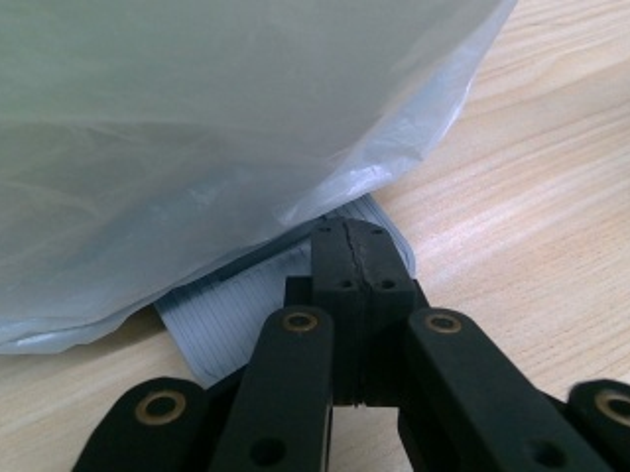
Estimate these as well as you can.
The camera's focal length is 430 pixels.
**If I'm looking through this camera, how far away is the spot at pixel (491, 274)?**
Looks like 13.3 centimetres.

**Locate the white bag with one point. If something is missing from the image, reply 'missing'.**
(140, 148)

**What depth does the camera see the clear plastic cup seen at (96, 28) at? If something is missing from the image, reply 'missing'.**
missing

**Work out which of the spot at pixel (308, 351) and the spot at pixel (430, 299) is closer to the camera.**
The nearer one is the spot at pixel (308, 351).

